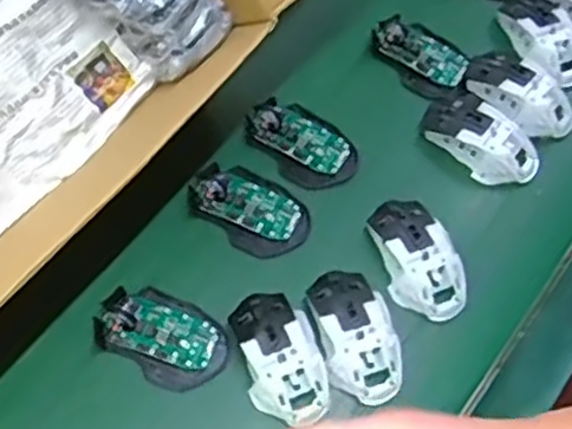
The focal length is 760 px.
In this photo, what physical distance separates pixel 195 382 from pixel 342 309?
138 mm

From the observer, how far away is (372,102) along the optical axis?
2.523 feet

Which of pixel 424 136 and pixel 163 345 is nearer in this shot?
pixel 163 345

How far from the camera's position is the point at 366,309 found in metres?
0.64

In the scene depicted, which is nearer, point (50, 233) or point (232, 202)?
point (50, 233)

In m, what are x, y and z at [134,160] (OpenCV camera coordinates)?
(-0.120, -0.043, 0.588)

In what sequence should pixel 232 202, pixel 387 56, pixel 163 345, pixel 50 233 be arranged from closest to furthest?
pixel 50 233
pixel 163 345
pixel 232 202
pixel 387 56

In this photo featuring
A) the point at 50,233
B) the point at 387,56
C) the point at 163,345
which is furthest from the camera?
the point at 387,56

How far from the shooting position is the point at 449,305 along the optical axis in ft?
2.18

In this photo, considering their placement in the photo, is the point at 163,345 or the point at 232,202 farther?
the point at 232,202

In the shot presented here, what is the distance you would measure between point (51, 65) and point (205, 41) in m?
0.13

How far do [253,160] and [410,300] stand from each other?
0.660 ft

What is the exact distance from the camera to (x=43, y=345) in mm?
643

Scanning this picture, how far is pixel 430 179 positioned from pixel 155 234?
27.0 centimetres

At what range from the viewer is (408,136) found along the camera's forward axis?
756 millimetres

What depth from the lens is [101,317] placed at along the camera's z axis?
647 mm

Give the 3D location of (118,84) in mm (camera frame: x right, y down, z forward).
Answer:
(-147, -114, 656)

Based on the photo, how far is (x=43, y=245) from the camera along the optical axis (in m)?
0.57

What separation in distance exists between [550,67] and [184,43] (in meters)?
0.37

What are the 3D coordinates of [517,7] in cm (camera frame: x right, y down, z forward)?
(24.4, -21.9, 82.0)

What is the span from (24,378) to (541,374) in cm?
44.4

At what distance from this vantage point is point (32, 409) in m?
0.62

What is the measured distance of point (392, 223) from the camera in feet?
2.24
